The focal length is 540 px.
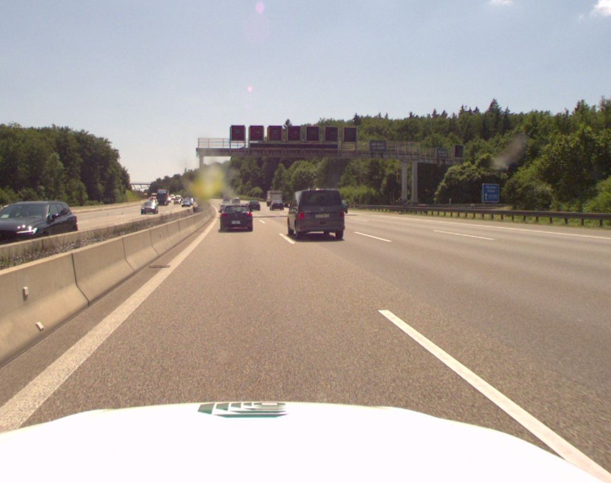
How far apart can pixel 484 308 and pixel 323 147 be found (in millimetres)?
47760

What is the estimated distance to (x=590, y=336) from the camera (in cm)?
633

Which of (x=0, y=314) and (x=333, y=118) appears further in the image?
(x=333, y=118)

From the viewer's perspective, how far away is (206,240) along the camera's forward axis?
69.1ft

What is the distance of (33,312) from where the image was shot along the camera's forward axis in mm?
5941

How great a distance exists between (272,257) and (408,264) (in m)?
3.64

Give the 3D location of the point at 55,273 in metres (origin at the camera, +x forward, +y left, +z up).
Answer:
(6.91, 3.41, -0.43)

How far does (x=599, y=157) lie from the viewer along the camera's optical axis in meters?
39.6

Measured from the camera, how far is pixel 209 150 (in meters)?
53.3

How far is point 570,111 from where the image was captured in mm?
80081

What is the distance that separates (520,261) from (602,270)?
1.83 metres

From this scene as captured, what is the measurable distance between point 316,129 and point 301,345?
49950 mm

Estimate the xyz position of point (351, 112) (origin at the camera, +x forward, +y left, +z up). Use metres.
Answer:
(54.21, -4.20, 12.87)

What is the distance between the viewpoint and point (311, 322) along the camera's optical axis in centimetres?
680

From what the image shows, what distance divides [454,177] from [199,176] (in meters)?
39.5

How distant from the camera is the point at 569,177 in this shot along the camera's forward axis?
137 ft

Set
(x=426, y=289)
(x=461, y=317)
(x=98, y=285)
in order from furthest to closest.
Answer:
(x=426, y=289), (x=98, y=285), (x=461, y=317)

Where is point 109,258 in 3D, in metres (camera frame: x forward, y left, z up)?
(9.77, 3.76, -0.32)

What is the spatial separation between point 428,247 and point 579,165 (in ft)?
94.0

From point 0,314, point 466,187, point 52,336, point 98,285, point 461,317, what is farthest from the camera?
point 466,187

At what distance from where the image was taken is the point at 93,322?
22.1 ft

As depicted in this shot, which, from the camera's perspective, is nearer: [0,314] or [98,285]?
[0,314]

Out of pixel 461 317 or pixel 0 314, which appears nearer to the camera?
pixel 0 314
